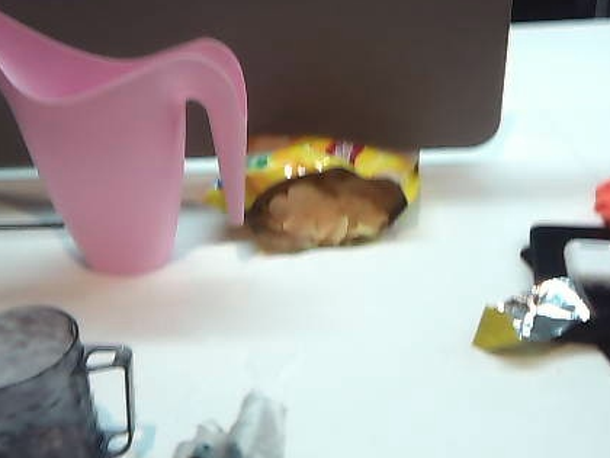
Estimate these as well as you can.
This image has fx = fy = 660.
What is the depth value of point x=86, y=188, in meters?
around 0.566 m
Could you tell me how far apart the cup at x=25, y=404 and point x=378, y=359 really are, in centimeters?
around 25.3 cm
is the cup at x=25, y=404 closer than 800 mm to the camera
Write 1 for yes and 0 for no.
1
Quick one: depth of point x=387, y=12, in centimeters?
around 70.8 cm
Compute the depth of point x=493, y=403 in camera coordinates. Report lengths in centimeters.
around 46.0 cm
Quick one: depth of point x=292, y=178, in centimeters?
around 66.2 cm
